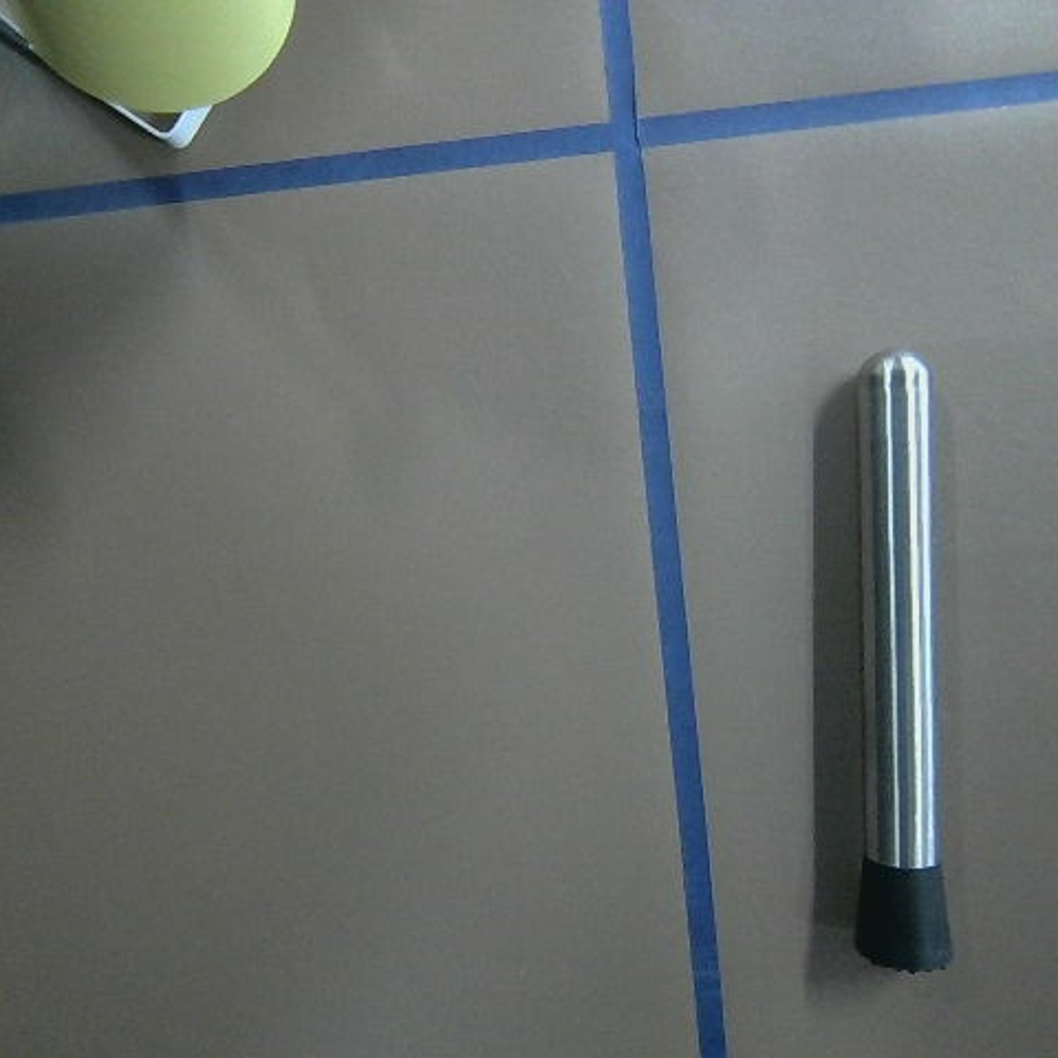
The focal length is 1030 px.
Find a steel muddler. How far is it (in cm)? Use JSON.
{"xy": [895, 664], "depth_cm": 34.6}
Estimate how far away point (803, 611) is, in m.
0.361
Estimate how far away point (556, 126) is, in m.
0.349
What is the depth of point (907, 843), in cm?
34.6
